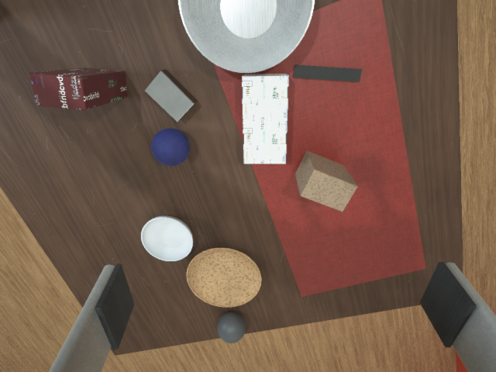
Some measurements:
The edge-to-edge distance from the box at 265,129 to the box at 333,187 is 1.2 inches.
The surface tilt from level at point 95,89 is 90°.
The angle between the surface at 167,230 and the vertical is 90°.
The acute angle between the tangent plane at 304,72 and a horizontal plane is 0°.
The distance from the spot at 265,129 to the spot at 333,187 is 4.8 inches.
